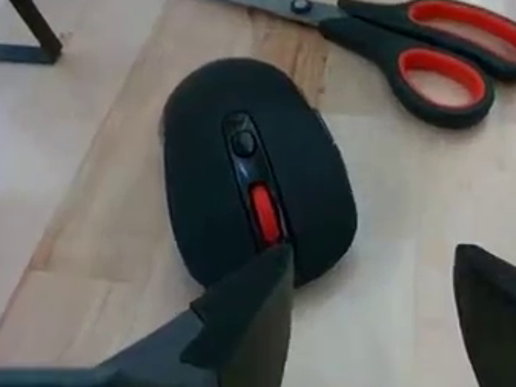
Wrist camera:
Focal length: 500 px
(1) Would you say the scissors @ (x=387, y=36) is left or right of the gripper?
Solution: Right, that's it.
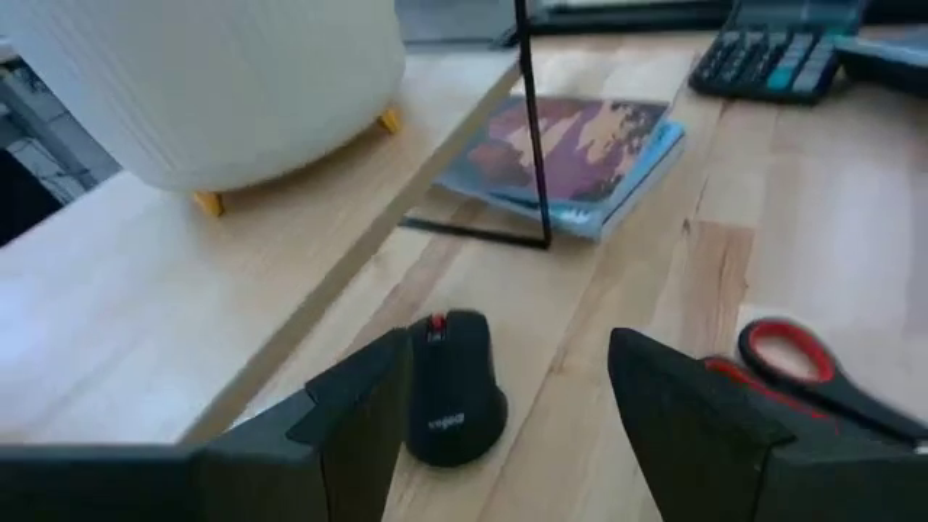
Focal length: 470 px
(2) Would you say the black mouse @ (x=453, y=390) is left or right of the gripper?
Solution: Left, that's it.
